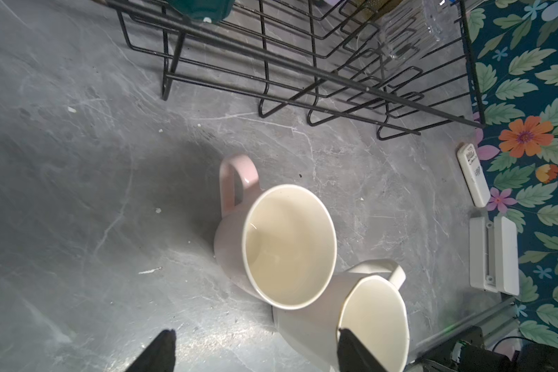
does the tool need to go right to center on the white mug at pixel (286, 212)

Yes

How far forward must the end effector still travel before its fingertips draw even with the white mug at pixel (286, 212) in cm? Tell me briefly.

12.1 cm forward.

